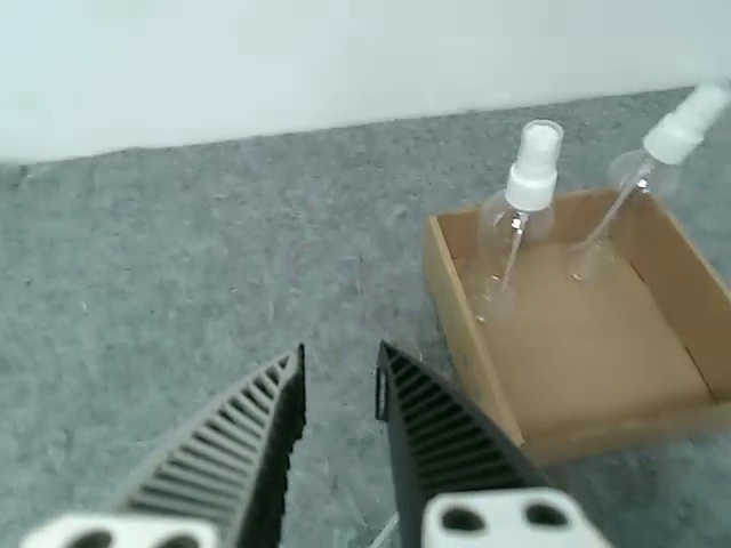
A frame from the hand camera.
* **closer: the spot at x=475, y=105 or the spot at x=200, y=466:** the spot at x=200, y=466
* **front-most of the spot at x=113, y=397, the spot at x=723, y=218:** the spot at x=113, y=397
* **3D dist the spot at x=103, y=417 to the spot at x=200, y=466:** 257 mm
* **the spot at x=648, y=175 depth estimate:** 294 mm
